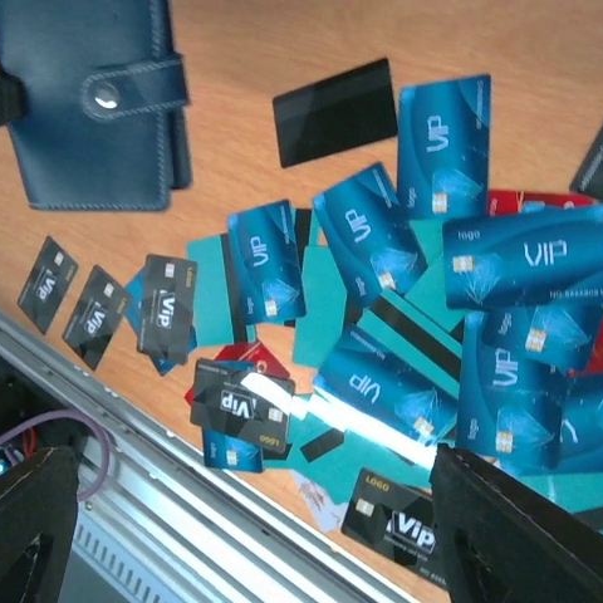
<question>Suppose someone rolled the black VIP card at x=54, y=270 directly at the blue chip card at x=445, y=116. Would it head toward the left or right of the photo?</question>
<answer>Right</answer>
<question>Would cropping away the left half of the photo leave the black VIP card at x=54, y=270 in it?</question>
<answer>No</answer>
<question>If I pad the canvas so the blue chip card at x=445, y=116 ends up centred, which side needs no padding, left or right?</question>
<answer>Left</answer>
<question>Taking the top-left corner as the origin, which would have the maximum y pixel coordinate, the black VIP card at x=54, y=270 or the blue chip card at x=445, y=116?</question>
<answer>The black VIP card</answer>
